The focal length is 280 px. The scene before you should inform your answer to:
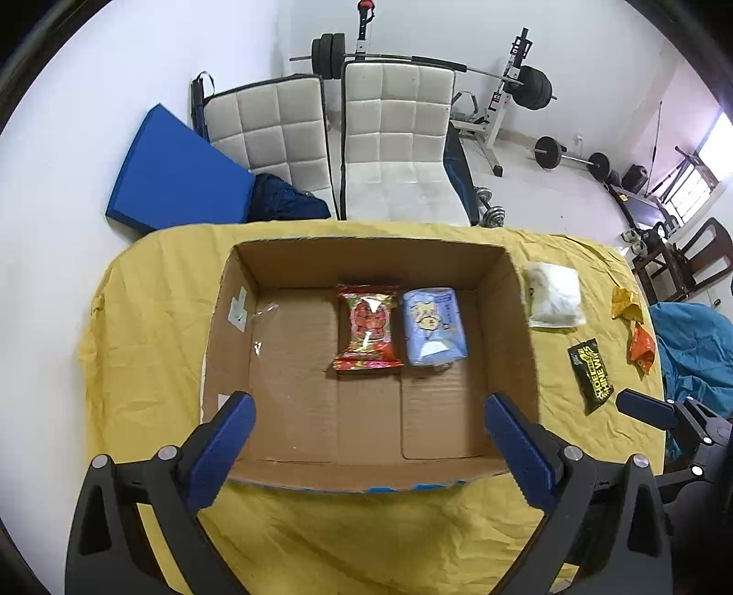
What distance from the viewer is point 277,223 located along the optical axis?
0.425m

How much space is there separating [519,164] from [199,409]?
2276mm

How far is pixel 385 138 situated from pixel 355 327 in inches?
32.51

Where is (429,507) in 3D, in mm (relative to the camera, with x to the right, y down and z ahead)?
(76, 236, 272)

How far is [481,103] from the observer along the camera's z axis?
146.3cm

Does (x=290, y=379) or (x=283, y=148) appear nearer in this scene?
(x=290, y=379)

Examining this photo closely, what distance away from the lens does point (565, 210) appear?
1.504m

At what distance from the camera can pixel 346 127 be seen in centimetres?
79.7

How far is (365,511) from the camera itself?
26.8cm

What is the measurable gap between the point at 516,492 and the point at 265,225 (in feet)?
1.784

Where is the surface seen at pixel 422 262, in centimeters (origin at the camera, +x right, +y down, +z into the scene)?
(6.7, -5.8, 32.7)

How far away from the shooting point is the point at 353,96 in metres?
0.701

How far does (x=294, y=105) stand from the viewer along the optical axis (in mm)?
607

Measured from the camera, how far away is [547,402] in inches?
13.03

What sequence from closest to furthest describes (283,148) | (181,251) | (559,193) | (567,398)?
1. (567,398)
2. (181,251)
3. (283,148)
4. (559,193)

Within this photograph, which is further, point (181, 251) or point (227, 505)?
point (181, 251)

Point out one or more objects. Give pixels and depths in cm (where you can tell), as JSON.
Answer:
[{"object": "open cardboard box", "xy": [220, 321], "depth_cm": 26.6}, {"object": "white soft pack", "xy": [554, 295], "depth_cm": 35.2}, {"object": "yellow wrapper", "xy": [625, 302]}, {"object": "orange wrapper", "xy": [642, 343]}, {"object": "yellow cloth", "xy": [367, 540], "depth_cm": 25.1}, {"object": "light blue tissue pack", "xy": [434, 326], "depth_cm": 32.7}]

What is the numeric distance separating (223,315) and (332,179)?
79.3 cm
